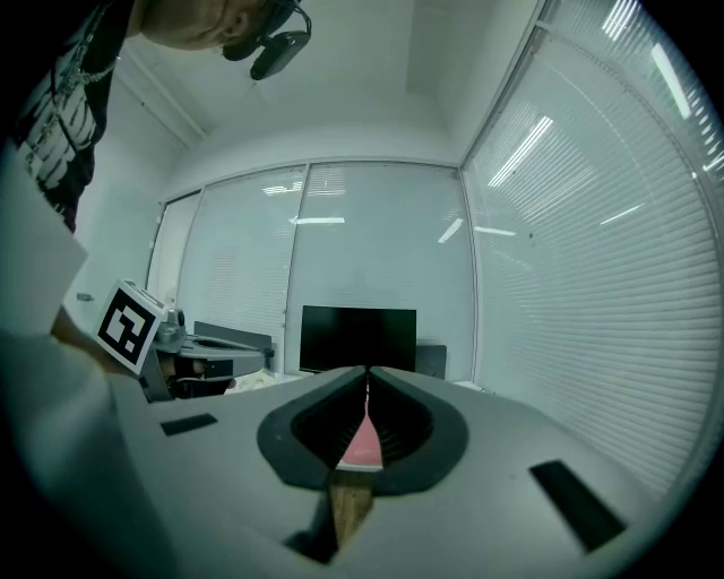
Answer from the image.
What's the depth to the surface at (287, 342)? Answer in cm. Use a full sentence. The range from the camera to the surface at (287, 342) is 104.6 centimetres.
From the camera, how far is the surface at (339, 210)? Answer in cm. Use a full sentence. The camera sees the surface at (339, 210) at a depth of 115.3 centimetres.
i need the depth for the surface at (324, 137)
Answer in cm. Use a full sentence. Looking through the camera, the surface at (324, 137) is about 127.3 centimetres away.
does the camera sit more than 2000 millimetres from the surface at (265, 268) no
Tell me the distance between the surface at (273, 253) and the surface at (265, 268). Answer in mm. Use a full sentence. Going straight from the surface at (273, 253) to the surface at (265, 268) covers 121 millimetres.
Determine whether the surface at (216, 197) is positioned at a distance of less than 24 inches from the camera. no
